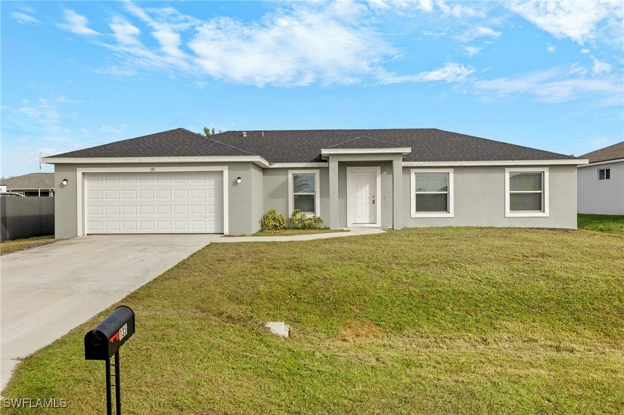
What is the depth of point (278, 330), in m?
4.762
